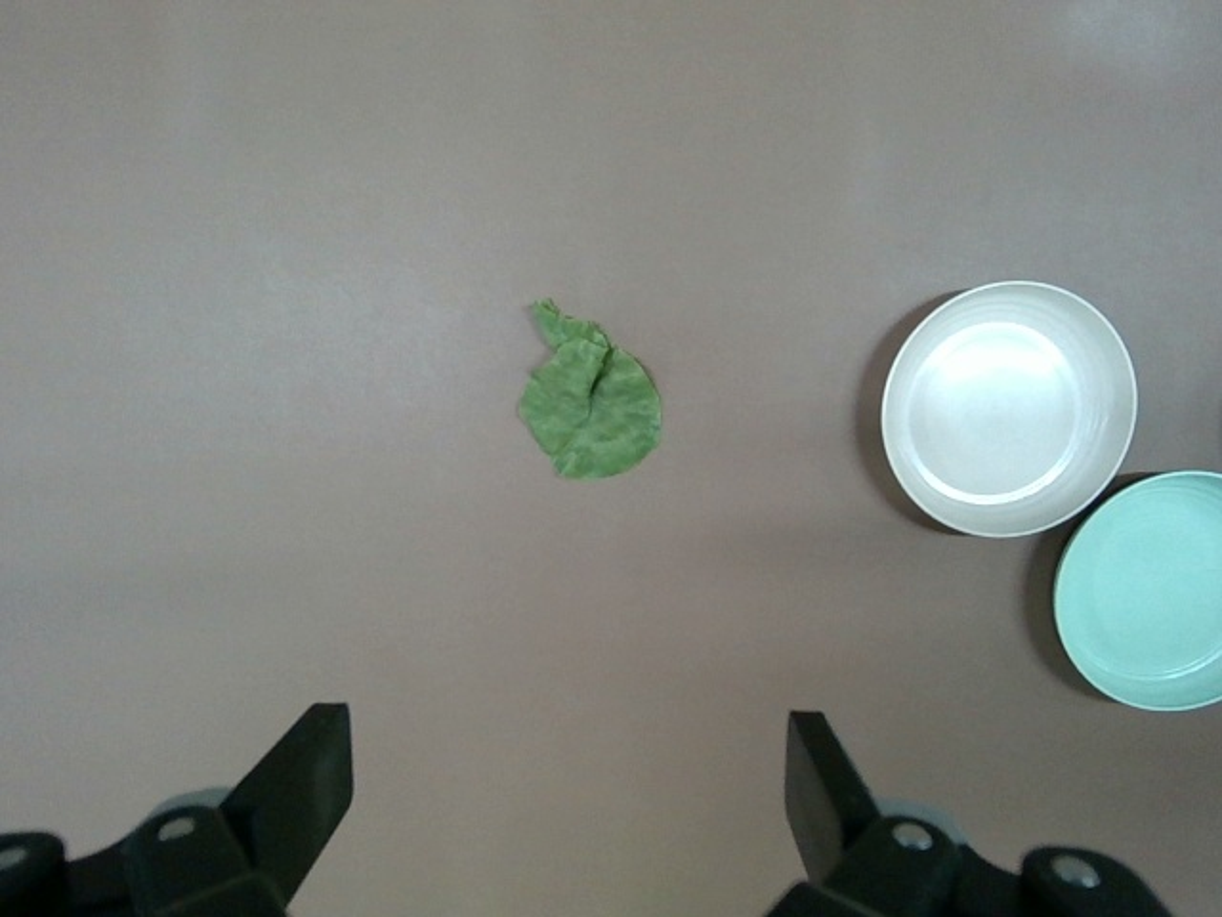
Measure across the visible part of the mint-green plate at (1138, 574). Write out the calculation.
True size ≈ 18.5 cm
Edge pixels: (1137, 482), (1137, 705)
Size in the image = 705 − 482 = 223 px
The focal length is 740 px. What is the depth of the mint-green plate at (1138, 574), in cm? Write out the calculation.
Distance = focal length × true size / size in the image = 740 × 18.5 / 223 = 61.4 cm
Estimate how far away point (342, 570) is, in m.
0.606
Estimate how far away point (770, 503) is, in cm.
60.1
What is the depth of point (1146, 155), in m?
0.567
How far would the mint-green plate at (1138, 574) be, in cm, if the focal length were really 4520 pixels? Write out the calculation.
Distance = focal length × true size / size in the image = 4520 × 18.5 / 223 = 375.0 cm
